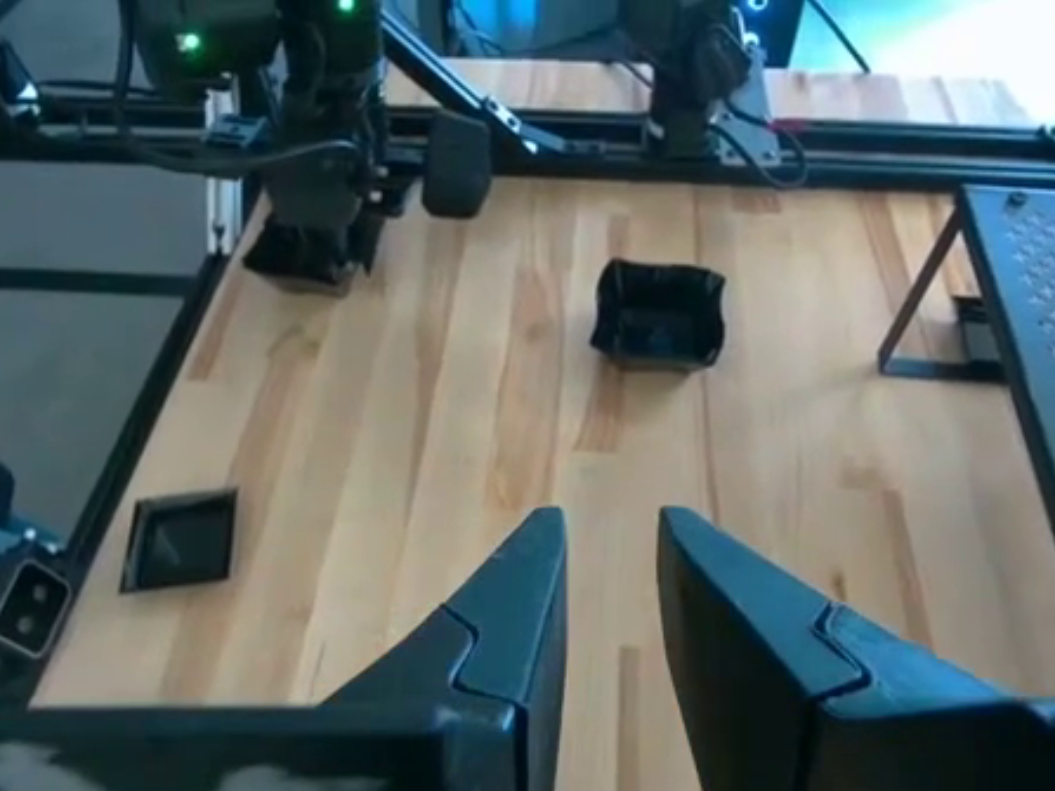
**Question:** From this vantage point, how far off is the small square black plate @ (185, 525)? Answer in m. Format: JSON
**Answer:** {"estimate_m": 0.469}

**Question:** teleop here, will the small square black plate @ (185, 525) fit between the pads at 0.03 metres open? Format: JSON
**Answer:** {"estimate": false}

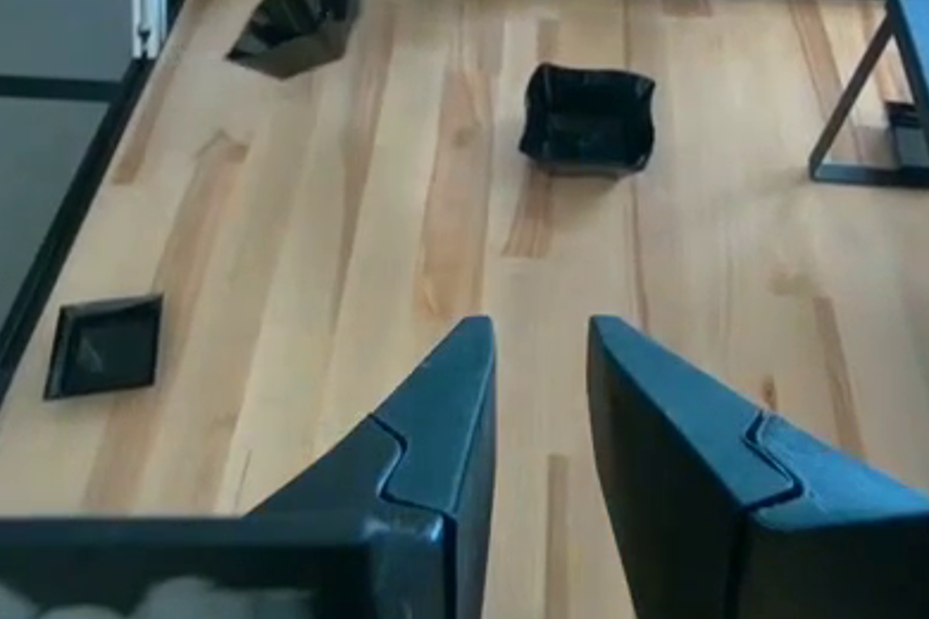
**Question:** From this vantage point, how far off is the small square black plate @ (103, 358)? Answer in m. Format: JSON
**Answer:** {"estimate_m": 0.460}

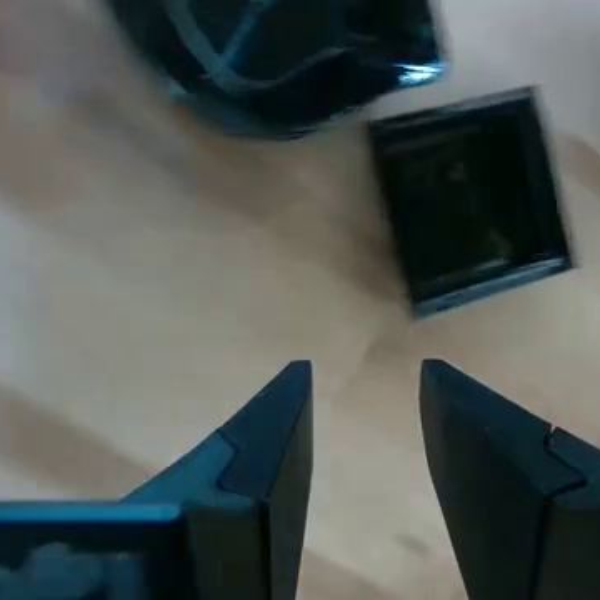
**Question:** From this vantage point, how far off is the small square black plate? Answer in m. Format: JSON
**Answer:** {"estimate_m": 0.183}

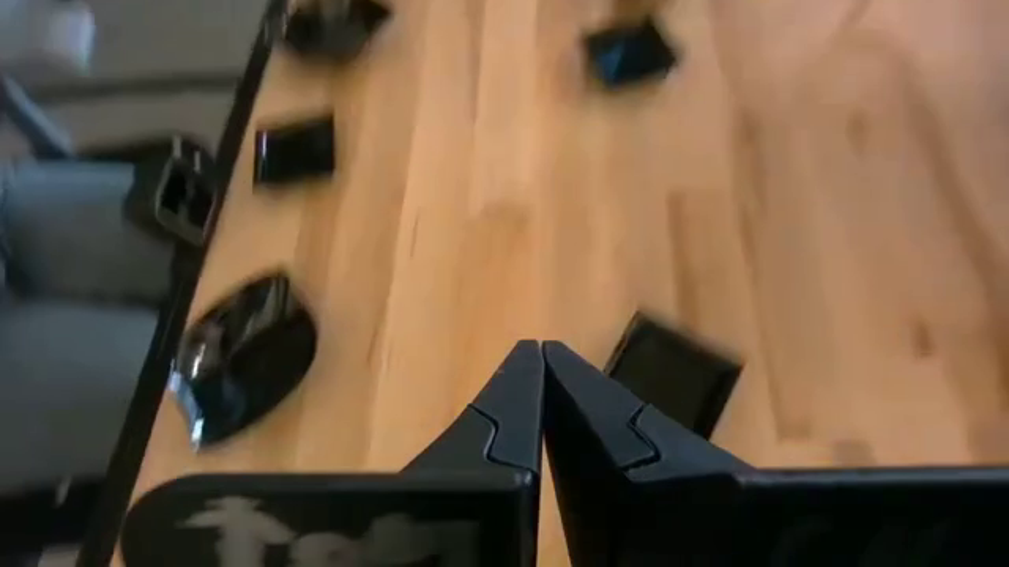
**Question:** From this vantage point, how far off is the small square plate @ (295, 147)? Answer in m. Format: JSON
**Answer:** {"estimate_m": 0.384}

